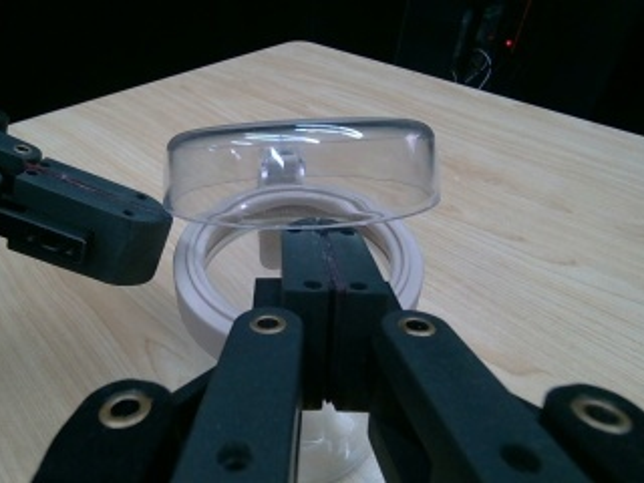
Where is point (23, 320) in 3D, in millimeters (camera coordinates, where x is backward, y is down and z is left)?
(-222, 43, 162)

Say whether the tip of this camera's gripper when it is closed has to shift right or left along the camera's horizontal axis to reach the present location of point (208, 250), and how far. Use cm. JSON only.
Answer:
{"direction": "left", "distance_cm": 3.7}

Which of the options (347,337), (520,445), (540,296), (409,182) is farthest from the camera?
(540,296)

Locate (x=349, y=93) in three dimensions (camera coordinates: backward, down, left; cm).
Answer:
(-48.9, -16.4, -2.9)

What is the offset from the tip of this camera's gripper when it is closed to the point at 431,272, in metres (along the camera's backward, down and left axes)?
(-0.162, 0.013, -0.068)

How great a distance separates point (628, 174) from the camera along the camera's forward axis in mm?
383

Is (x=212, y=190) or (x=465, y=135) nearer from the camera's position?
(x=212, y=190)

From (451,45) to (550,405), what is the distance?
58.87 inches

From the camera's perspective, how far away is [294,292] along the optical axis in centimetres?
8.0

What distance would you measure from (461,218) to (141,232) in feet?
0.807

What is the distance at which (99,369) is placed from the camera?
0.204 meters

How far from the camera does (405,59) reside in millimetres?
1425

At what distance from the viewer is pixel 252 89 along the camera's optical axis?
1.604 ft

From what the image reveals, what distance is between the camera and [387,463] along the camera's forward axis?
7.3 centimetres

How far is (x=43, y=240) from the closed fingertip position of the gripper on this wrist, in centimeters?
7.9

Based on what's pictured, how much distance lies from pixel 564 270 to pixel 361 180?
0.776 feet

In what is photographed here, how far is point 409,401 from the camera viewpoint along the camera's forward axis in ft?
0.207

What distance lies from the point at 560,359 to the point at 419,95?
34.3 centimetres

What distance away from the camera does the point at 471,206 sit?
1.089ft

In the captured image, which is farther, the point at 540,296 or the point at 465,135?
the point at 465,135

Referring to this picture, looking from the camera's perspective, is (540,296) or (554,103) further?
(554,103)

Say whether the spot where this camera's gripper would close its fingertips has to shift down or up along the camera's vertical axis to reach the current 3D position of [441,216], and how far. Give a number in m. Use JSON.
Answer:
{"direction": "up", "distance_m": 0.024}

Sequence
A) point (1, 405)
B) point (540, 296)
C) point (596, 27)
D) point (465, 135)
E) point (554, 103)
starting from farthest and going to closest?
point (554, 103)
point (596, 27)
point (465, 135)
point (540, 296)
point (1, 405)

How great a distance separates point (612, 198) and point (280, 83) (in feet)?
1.130

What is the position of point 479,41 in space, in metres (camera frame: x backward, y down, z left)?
(-1.378, -0.611, -0.478)

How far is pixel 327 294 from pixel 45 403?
179 millimetres

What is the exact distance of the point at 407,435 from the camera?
69 mm
